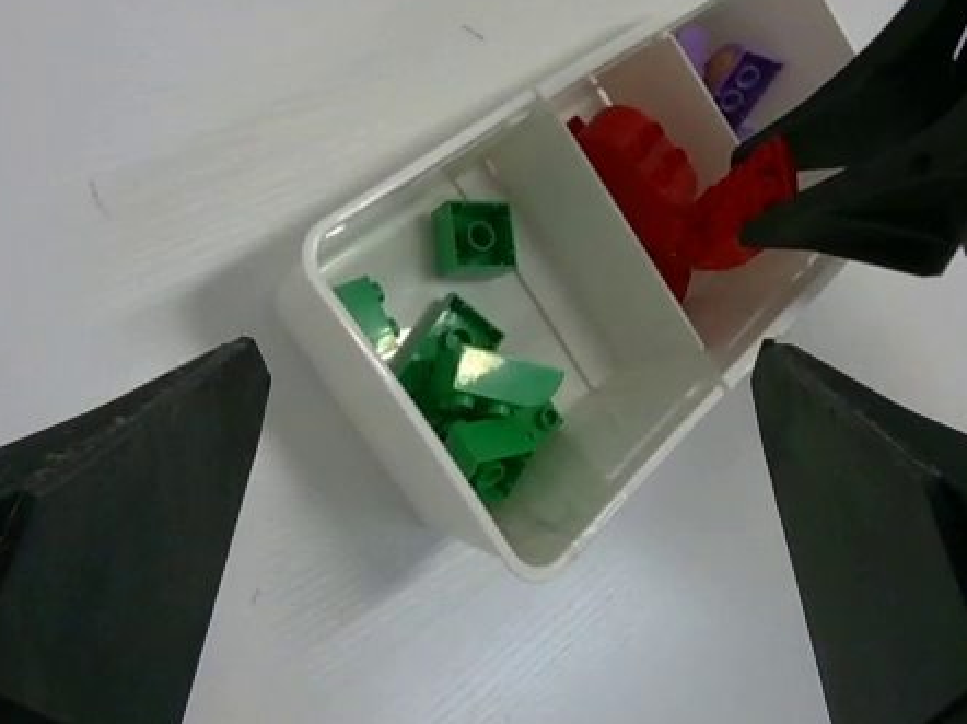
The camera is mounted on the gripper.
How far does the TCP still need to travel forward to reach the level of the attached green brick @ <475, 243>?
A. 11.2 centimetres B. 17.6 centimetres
B. 17.6 centimetres
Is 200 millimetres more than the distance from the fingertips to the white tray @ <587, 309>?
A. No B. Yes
A. No
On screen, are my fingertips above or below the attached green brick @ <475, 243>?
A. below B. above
A. below
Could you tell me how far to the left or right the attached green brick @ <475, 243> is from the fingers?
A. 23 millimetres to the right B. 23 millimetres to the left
B. 23 millimetres to the left
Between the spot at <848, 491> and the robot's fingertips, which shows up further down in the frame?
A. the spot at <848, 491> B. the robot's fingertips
A. the spot at <848, 491>
